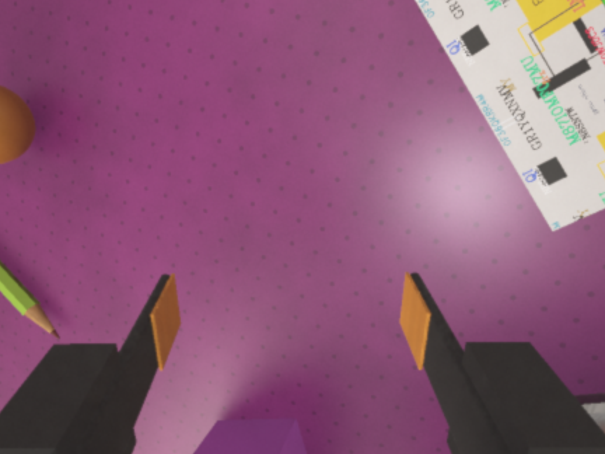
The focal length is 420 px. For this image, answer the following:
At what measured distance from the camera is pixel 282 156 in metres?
0.18

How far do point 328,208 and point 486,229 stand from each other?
0.06 metres

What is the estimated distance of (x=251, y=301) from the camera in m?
0.20

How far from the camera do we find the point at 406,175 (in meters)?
0.17

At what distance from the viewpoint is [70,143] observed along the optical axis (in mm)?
212

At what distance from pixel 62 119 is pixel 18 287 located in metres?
0.11

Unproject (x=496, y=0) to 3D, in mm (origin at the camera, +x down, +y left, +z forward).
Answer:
(-77, -66, 145)

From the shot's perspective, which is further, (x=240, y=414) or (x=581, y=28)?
(x=240, y=414)

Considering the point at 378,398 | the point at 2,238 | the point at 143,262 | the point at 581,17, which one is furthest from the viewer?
the point at 2,238

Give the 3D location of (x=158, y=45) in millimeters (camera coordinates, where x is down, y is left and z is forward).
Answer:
(-82, 65, 185)

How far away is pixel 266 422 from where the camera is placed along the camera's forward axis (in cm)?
21.3

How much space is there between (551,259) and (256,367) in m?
0.14

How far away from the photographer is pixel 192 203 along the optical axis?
0.652 feet

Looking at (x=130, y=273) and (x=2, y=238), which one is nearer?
(x=130, y=273)

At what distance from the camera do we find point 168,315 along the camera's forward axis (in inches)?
4.79

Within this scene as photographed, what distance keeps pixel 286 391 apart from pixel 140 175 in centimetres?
12.9

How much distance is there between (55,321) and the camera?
0.808 ft
